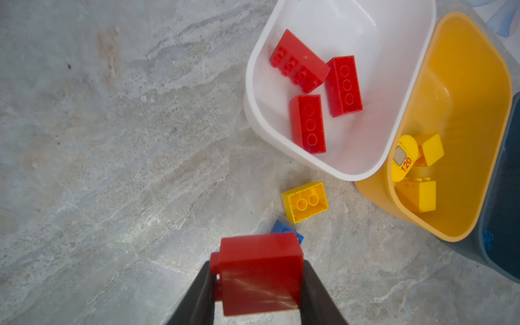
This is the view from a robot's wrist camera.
Which of the white tub located at x=382, y=31 or the square yellow brick located at x=304, y=200 is the shorter distance from the camera?
The square yellow brick, it seems.

Distance of the yellow tub located at x=459, y=104 from the lens?
I'd say 292 mm.

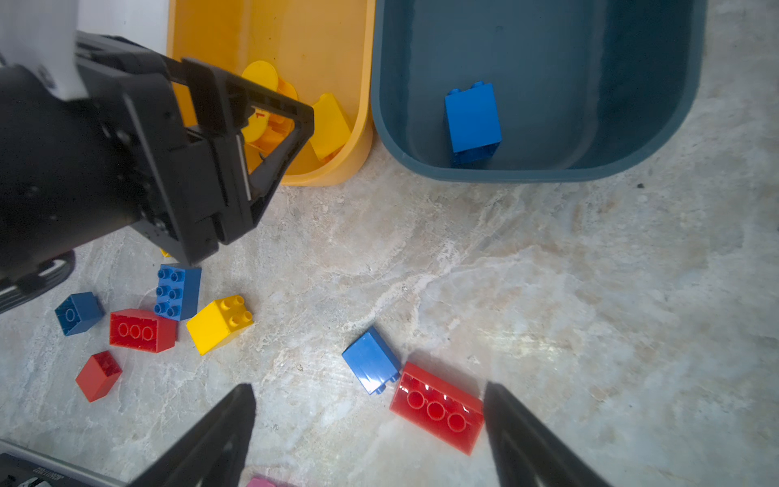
Which of the blue lego located at x=472, y=107 or the yellow container located at x=312, y=37 is the shorter distance from the camera?
The blue lego, it seems.

Distance of the blue brick located at x=177, y=288 from the lens?
I'd say 267 mm.

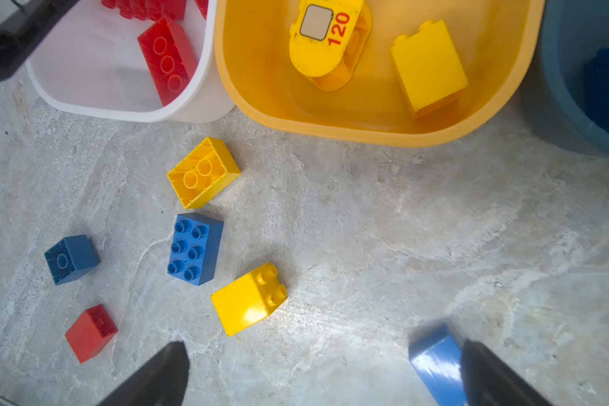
Distance of the yellow brick located at x=250, y=299 from the lens?
I'd say 204 mm.

